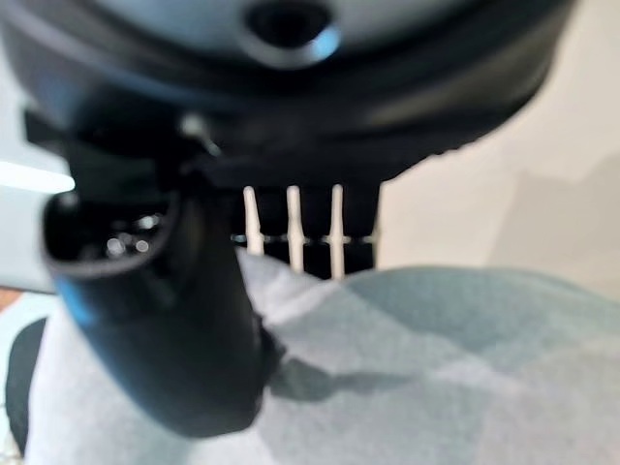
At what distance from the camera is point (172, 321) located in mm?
67

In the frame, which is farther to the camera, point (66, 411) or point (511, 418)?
point (66, 411)

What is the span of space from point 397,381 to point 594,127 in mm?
378

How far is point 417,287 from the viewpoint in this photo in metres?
0.104

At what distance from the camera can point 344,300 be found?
0.103 metres

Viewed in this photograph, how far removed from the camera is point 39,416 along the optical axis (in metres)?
0.113

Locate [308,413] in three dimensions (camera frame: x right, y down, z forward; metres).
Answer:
(0.000, 0.054, 0.093)

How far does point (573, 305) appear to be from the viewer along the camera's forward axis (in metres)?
0.099

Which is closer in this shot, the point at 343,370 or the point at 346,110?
the point at 346,110

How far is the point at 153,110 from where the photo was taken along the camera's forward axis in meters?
0.052

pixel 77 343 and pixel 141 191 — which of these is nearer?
pixel 141 191

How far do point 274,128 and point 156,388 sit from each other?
0.228 feet

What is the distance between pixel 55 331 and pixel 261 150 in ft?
0.422

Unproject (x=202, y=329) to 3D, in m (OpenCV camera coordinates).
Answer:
(-0.026, 0.021, 0.072)

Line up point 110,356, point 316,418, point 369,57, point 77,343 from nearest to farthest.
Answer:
point 369,57 < point 110,356 < point 316,418 < point 77,343

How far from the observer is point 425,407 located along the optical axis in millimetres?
89

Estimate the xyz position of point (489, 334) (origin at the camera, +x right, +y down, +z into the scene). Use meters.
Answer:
(0.059, 0.030, 0.096)

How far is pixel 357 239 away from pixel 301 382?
0.062 meters

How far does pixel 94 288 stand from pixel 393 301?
8.5 centimetres

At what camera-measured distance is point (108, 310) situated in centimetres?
6.2

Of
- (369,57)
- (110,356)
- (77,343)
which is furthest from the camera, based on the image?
(77,343)

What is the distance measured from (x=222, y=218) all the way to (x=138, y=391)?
0.049 metres

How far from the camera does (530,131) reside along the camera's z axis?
37.0 cm
